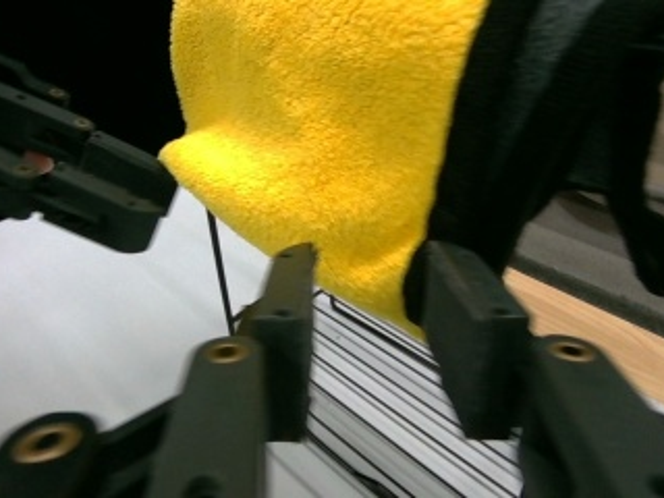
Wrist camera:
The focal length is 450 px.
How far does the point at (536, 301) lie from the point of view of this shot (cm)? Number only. 43.7
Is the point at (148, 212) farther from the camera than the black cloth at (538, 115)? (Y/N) Y.
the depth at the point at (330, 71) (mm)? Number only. 136
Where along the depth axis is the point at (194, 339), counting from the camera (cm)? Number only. 37.1
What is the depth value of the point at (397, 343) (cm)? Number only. 37.2
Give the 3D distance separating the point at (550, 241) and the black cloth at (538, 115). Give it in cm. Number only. 156.9
